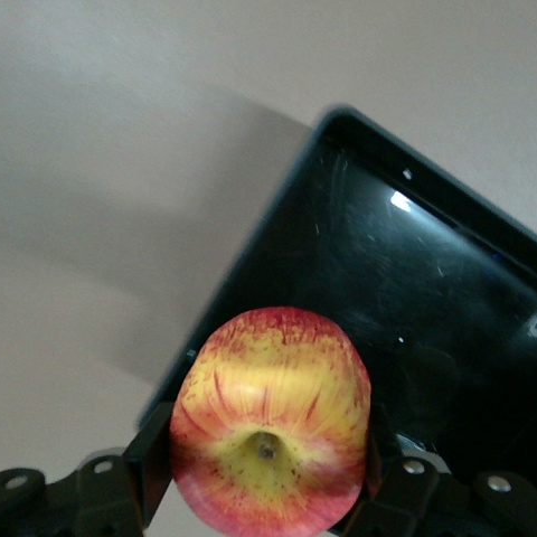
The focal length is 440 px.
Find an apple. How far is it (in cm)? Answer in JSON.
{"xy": [272, 420], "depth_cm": 12.2}
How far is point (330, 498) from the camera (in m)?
0.130
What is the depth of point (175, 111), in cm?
32.2
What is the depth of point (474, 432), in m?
0.399
